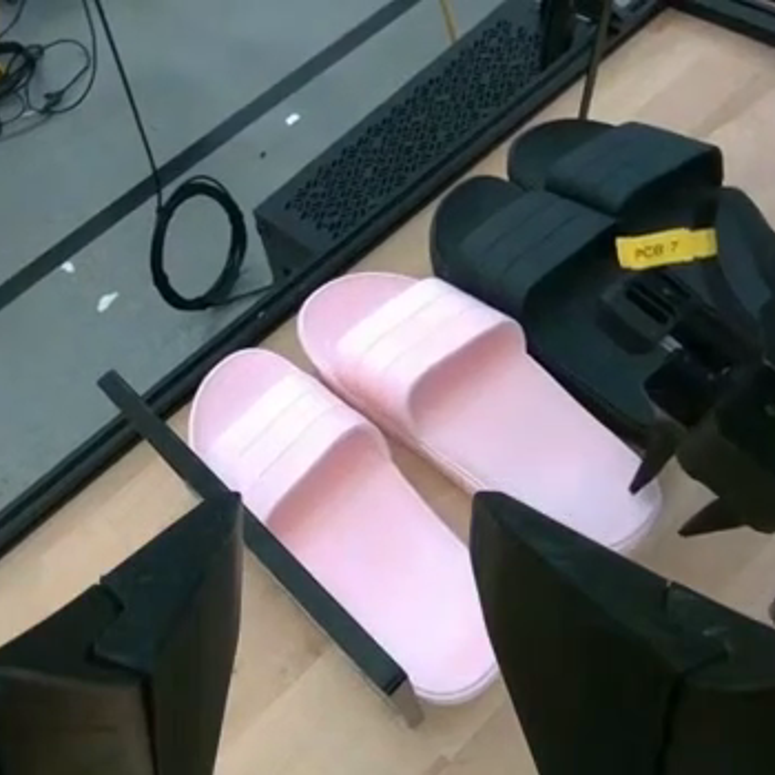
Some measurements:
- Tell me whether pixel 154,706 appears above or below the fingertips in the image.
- Below
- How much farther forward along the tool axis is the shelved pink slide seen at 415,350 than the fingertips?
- About 321 mm
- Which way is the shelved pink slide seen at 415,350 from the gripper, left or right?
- Right
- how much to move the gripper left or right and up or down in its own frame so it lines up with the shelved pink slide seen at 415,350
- Right by 58 mm / down by 61 mm
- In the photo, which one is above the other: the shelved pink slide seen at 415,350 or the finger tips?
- The shelved pink slide seen at 415,350
